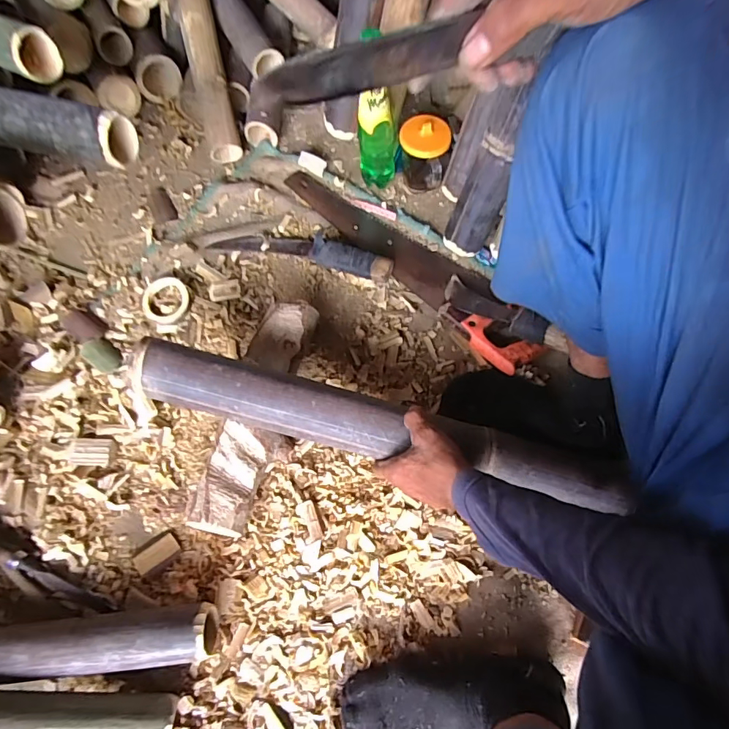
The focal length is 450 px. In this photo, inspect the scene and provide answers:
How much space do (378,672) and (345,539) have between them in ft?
0.52

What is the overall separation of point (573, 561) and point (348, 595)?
30.1 cm

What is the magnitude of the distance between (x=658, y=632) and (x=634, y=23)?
1.154ft

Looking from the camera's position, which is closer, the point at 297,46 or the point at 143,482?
the point at 143,482

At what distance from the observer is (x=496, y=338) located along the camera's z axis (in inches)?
26.75

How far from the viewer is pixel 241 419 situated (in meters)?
0.55

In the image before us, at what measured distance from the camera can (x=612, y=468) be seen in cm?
53.2

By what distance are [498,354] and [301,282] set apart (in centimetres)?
32.2

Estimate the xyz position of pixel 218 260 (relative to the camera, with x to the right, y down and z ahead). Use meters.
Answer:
(-0.228, -0.154, 0.749)

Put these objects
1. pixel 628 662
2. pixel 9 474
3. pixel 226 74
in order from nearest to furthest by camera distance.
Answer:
1. pixel 628 662
2. pixel 9 474
3. pixel 226 74

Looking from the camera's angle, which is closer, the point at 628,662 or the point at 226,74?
the point at 628,662

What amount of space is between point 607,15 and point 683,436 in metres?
0.29

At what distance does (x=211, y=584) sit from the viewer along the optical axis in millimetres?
539

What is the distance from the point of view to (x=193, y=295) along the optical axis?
2.366 ft

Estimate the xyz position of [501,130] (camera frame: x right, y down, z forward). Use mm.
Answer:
(175, -290, 618)

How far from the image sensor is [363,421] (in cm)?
53.1

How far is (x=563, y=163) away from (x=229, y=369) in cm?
39.3

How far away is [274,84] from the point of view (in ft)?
0.90

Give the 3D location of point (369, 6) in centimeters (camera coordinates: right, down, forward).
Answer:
(0.9, -49.9, 72.2)

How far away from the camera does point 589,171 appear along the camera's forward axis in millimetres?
311

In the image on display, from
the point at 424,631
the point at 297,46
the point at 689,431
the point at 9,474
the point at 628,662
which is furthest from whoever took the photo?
the point at 297,46

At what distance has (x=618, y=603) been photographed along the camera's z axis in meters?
0.28

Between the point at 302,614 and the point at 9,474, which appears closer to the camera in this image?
the point at 302,614
